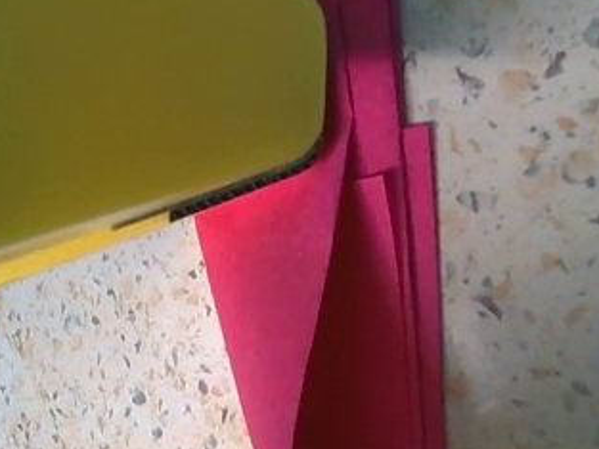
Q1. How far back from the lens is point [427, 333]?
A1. around 9.0 centimeters

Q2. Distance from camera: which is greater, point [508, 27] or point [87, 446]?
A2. point [87, 446]

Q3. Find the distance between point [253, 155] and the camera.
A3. around 6.6 centimeters

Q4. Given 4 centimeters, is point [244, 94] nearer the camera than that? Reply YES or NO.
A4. NO

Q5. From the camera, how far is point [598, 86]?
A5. around 7.7 centimeters

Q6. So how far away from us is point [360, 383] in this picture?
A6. around 9.5 centimeters

